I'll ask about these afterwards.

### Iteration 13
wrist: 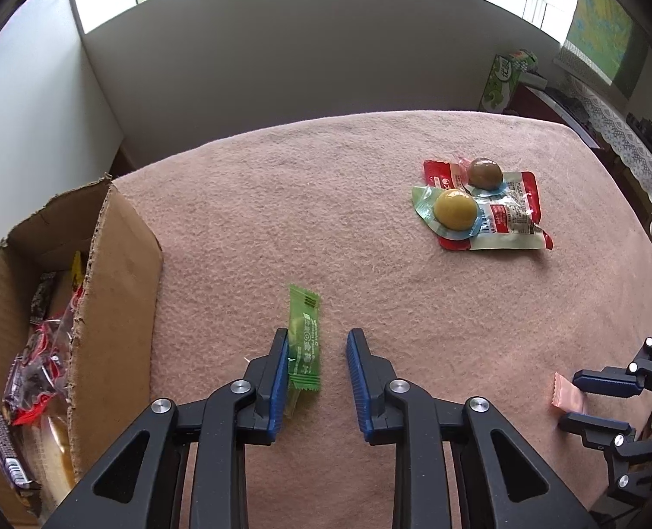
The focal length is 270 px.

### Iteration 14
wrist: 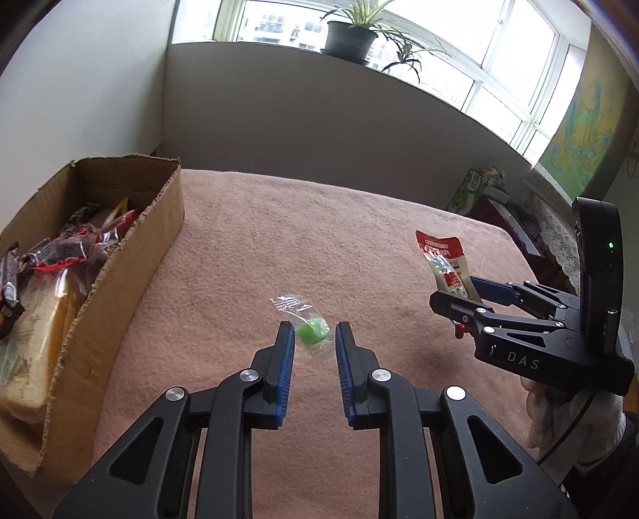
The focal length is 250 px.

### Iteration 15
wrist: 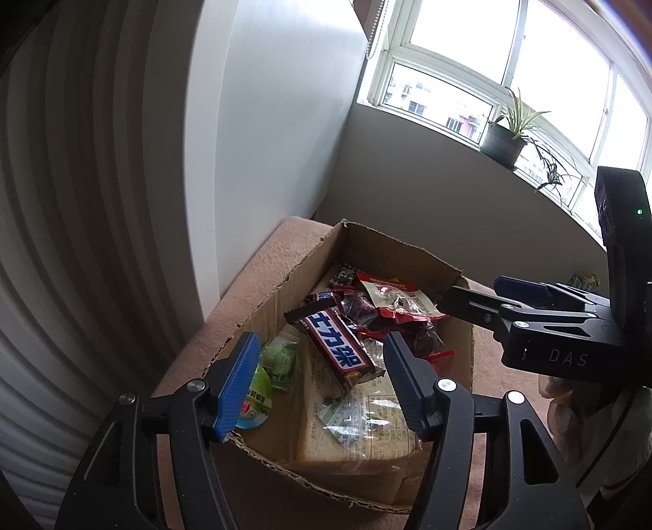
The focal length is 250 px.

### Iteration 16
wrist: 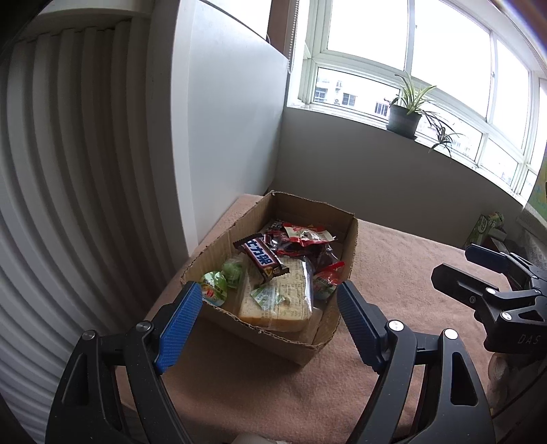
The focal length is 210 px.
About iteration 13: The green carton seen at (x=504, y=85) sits 56.6 centimeters from the camera.
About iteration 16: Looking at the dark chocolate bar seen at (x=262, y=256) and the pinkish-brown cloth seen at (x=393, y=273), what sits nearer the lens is the dark chocolate bar.
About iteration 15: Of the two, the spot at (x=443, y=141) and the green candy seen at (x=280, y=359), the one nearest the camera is the green candy seen at (x=280, y=359).
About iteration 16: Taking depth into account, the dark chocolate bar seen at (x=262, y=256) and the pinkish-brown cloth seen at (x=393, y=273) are 25.2 centimeters apart.
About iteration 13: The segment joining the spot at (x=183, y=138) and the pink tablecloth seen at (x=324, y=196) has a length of 59.8 centimeters.
